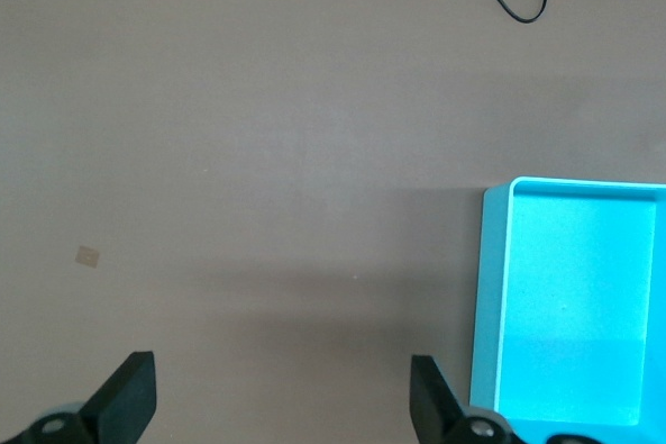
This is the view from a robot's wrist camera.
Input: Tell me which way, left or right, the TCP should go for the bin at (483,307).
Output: right
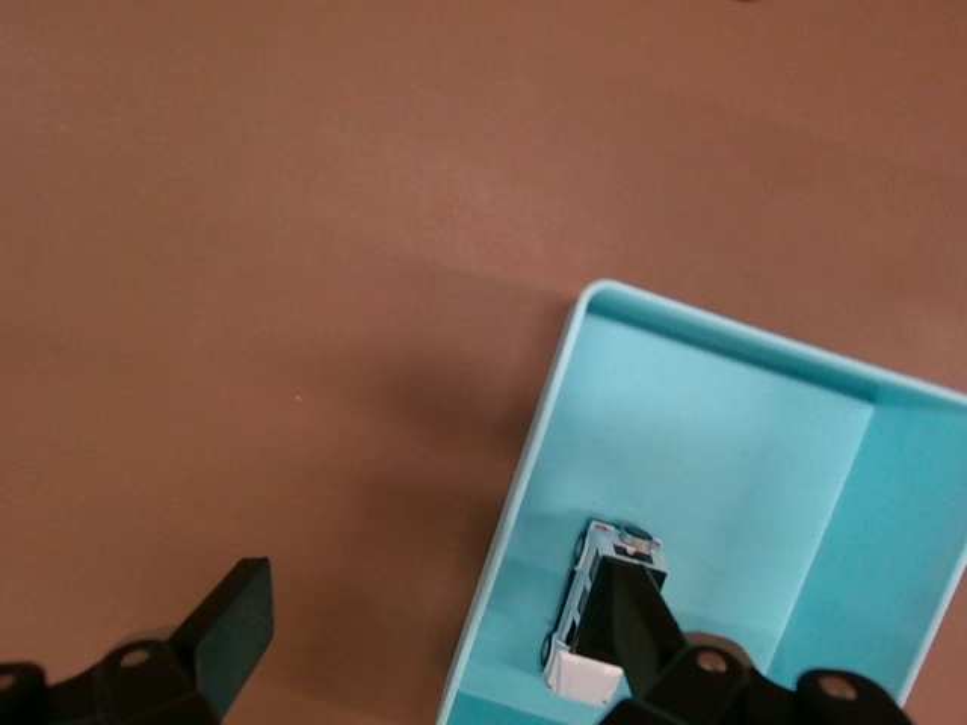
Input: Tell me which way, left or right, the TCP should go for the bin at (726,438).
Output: right
